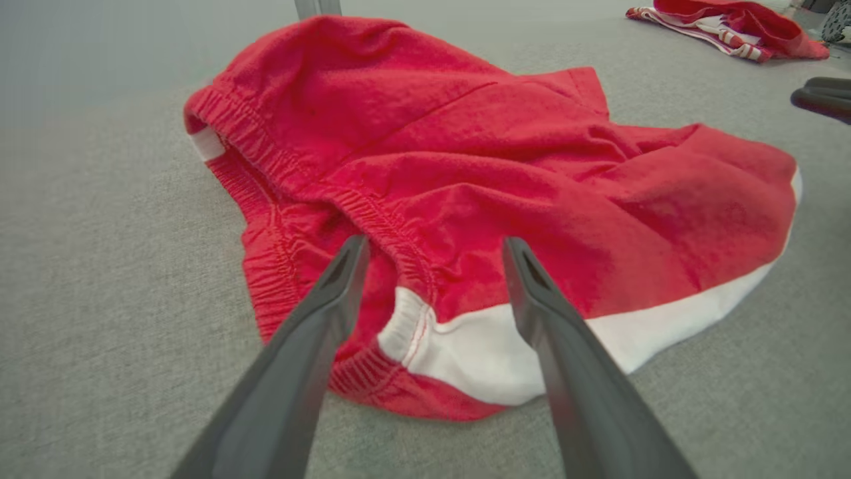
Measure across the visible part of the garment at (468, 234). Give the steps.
True size ≈ 26.5 cm
Opposite edges: (214, 174), (740, 299)
Size in the image = √((740 - 214)² + (299 - 174)²) = 541 px
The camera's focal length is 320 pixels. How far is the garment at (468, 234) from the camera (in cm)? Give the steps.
Distance from the camera = focal length × true size / size in the image = 320 × 26.5 / 541 = 15.7 cm
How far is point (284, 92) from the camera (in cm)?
14.6
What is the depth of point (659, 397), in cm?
12.2
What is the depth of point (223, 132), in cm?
13.7
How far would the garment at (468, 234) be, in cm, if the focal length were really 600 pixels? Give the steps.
Distance from the camera = focal length × true size / size in the image = 600 × 26.5 / 541 = 29.4 cm
